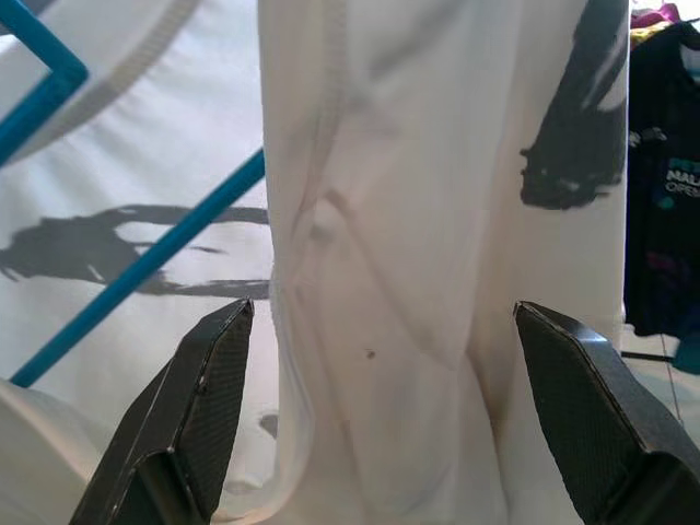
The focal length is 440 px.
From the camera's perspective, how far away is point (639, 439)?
2.62 inches

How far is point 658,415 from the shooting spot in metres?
0.073

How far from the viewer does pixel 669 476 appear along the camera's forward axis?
0.064 metres

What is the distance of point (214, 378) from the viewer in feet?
0.271

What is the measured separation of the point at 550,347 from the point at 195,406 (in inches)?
2.83

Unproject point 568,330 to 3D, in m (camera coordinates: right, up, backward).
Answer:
(0.045, -0.015, -0.091)

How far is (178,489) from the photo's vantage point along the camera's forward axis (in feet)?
0.227

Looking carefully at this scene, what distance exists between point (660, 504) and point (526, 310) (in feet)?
0.151

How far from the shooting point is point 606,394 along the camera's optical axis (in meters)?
0.075

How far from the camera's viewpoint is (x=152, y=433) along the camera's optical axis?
69mm

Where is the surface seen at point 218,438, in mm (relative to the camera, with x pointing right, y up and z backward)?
(-24, -33, -81)

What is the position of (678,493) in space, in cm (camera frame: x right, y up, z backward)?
(4.8, -3.4, -6.5)

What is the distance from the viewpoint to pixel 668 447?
0.064 meters

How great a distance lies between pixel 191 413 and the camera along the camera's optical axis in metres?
0.073
